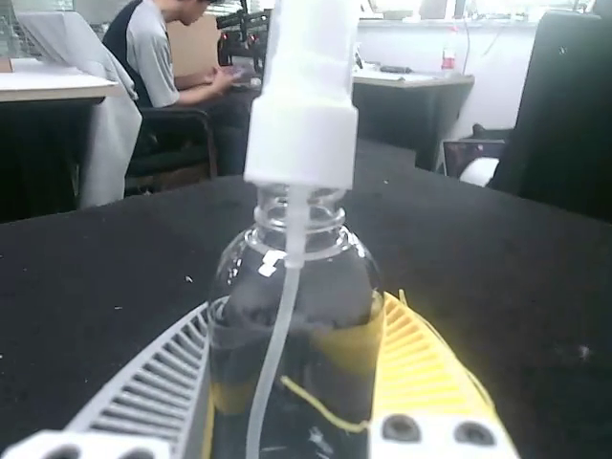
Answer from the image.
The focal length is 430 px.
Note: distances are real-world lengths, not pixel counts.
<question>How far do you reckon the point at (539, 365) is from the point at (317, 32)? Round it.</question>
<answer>20 centimetres</answer>
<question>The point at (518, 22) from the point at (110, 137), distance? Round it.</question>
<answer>180 centimetres</answer>
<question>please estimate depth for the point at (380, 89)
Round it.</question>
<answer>213 centimetres</answer>
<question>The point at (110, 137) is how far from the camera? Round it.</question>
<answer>139 centimetres</answer>
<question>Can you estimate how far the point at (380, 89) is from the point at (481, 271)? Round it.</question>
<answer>198 centimetres</answer>
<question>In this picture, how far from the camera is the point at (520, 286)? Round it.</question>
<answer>28 centimetres</answer>
